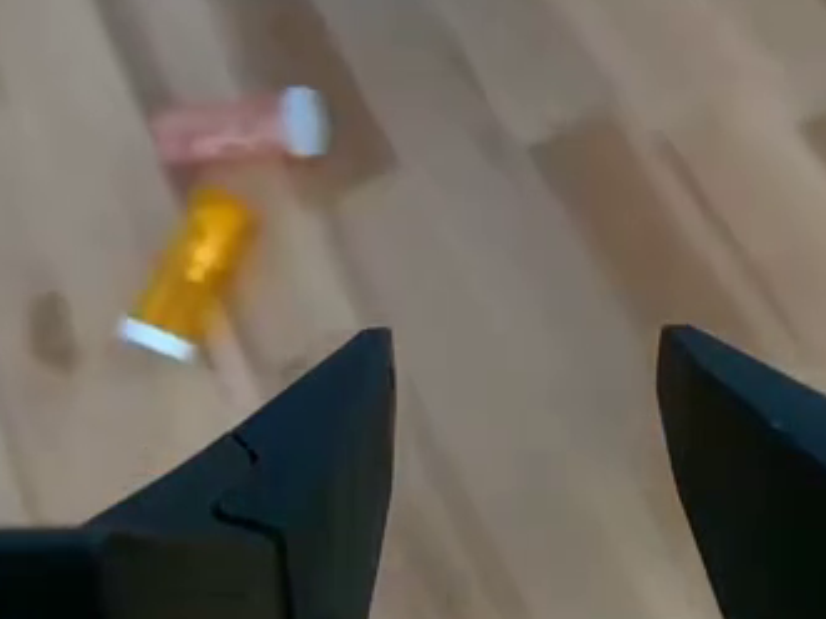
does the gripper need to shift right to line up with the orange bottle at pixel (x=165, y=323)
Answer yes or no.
no
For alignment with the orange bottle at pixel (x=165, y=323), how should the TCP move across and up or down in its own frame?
11.7 centimeters to the left, 8.0 centimeters down
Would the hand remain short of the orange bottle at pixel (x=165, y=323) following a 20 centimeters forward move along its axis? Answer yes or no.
no
